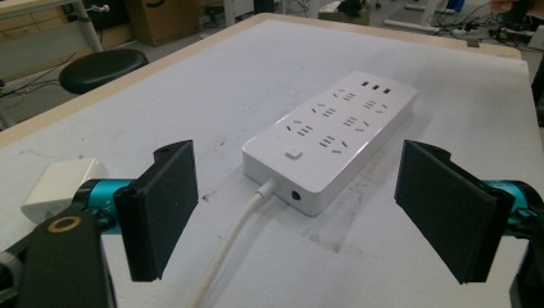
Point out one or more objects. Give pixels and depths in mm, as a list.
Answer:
- power strip (334, 132): 265 mm

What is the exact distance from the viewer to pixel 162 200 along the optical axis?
0.253 feet

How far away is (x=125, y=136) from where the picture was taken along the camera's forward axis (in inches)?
12.44

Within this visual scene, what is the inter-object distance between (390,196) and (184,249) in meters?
0.176

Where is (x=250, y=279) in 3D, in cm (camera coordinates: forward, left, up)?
(19.1, 1.5, -8.6)

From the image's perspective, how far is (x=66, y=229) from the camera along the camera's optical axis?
61 millimetres

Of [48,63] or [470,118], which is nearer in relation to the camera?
[470,118]

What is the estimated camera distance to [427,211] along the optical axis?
88 millimetres

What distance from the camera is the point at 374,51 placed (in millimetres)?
493

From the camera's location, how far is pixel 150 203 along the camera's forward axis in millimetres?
71

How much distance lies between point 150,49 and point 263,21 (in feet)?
6.636

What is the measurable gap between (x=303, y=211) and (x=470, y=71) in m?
0.386

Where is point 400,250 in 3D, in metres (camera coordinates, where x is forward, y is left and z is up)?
(0.205, -0.095, -0.071)

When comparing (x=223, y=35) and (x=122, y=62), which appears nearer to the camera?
(x=223, y=35)

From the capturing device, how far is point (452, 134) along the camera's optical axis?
0.309m

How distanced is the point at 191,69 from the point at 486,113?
417 mm

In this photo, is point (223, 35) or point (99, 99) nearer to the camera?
point (99, 99)

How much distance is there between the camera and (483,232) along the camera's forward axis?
0.067 metres
